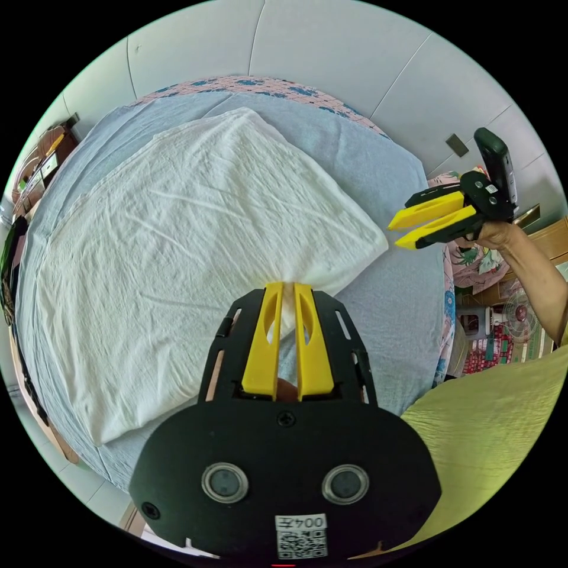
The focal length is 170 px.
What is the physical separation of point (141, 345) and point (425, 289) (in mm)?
529

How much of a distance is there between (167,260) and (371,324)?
0.328m

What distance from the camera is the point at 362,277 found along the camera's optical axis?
0.259 meters

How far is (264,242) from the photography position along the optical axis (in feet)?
0.746

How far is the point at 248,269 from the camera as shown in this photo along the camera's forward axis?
217 millimetres

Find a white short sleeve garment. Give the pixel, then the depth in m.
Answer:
(177, 249), 0.204 m

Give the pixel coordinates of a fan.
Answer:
[520,314]

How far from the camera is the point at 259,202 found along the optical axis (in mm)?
237

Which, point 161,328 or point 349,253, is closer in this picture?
point 161,328

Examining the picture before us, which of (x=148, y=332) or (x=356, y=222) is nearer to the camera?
(x=148, y=332)

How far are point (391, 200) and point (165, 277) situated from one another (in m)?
0.476

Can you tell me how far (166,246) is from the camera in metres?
0.202

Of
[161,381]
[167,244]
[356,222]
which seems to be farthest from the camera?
[356,222]

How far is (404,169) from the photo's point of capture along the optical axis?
368 mm

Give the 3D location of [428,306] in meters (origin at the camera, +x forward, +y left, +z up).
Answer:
(0.292, -0.310, -0.037)

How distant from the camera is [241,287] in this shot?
210mm

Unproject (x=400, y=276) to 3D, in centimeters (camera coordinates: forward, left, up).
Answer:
(28.0, -21.7, 2.6)

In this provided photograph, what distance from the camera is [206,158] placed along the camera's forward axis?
0.772ft

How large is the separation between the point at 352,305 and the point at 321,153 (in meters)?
0.341

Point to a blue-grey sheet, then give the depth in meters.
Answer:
(391,307), 0.265 meters
